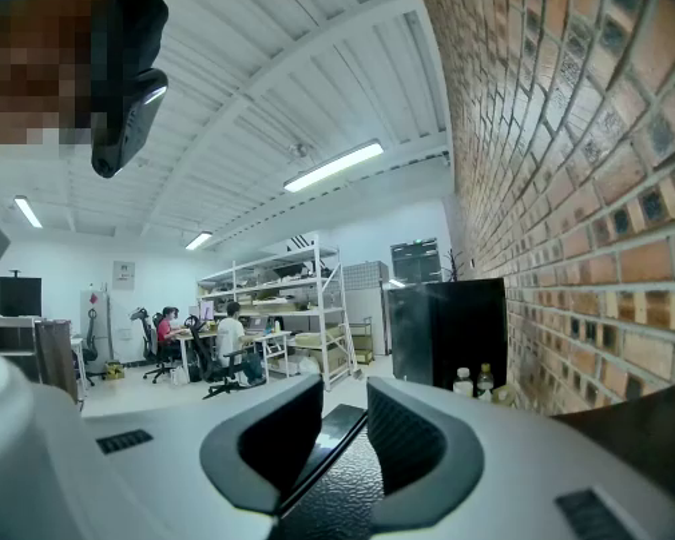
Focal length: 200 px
Is pixel (206, 282) nearer than 6 m to the camera or not? Yes or no?
Yes

Depth of pixel (457, 385) from the viewer? Round it.
Around 0.6 m

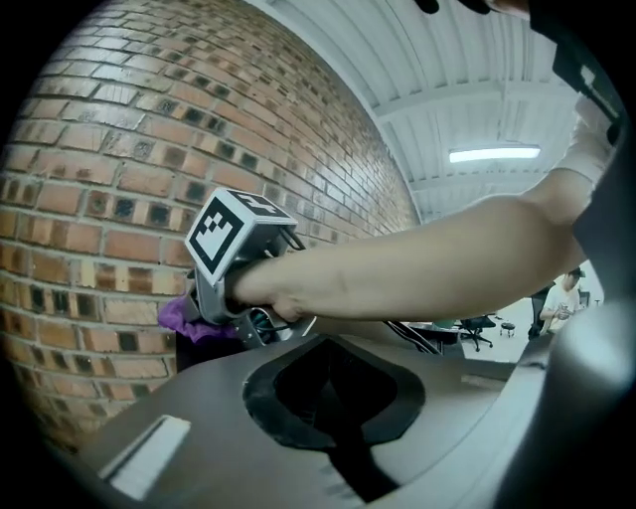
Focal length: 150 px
Is pixel (390, 129) nearer than 4 m to the camera or not? Yes or no?
Yes

Depth of pixel (341, 285) from the viewer? Round it.
Around 0.1 m

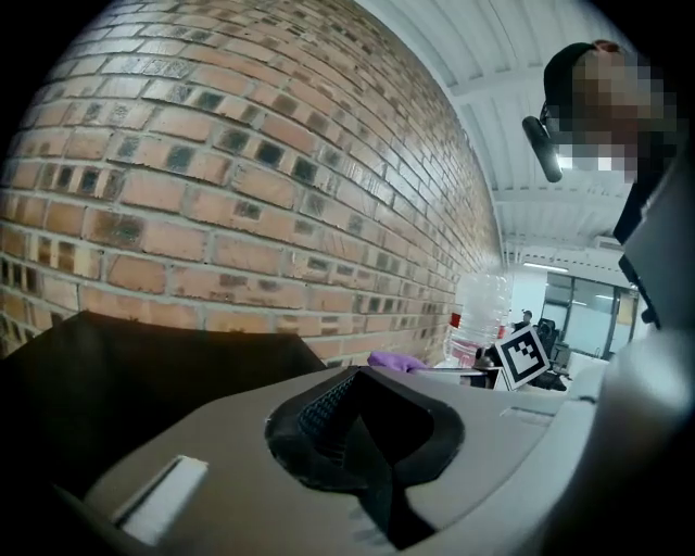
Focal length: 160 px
Is pixel (279, 310) nearer than 0.55 m to the camera or not? Yes or no?
Yes

Depth of pixel (234, 212) from the viewer? Round it.
Around 0.2 m

